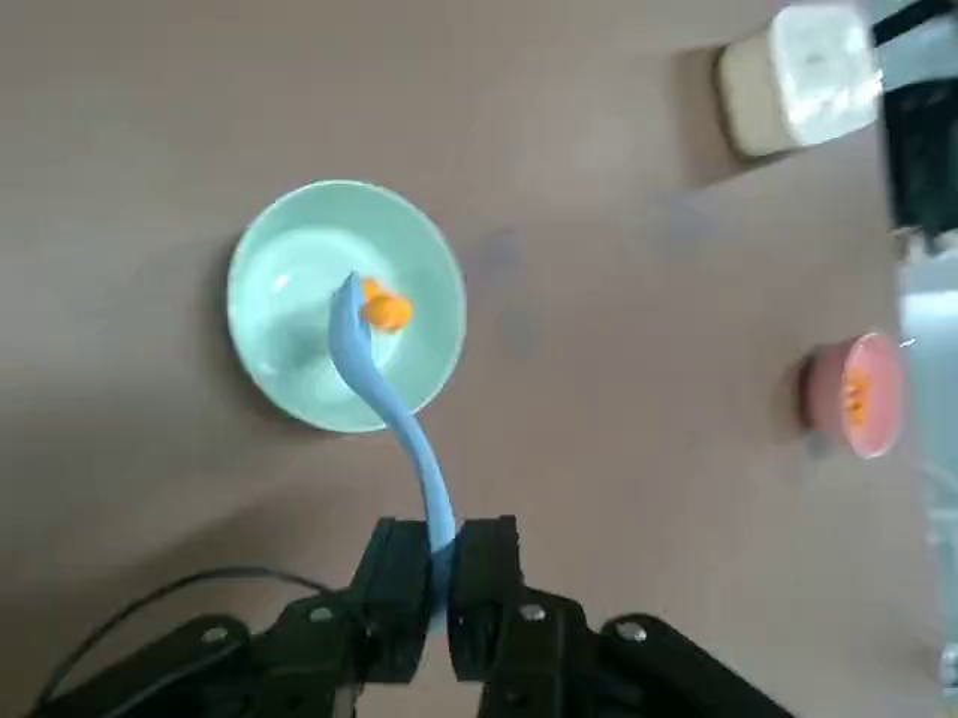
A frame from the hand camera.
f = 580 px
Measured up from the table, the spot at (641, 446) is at 0 in.
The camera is 12 in above the table.
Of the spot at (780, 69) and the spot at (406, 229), the spot at (780, 69) is higher.
